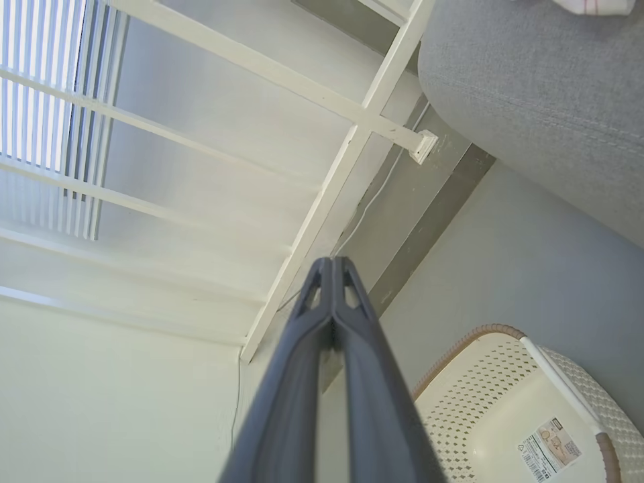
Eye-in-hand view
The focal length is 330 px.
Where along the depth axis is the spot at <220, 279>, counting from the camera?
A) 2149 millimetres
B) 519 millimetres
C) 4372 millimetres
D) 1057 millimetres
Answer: D
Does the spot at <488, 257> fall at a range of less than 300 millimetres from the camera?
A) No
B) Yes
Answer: A
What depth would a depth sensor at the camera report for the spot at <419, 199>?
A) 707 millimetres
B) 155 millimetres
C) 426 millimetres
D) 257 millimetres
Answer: A
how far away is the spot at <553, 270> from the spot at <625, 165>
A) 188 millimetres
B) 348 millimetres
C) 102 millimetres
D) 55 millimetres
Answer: B
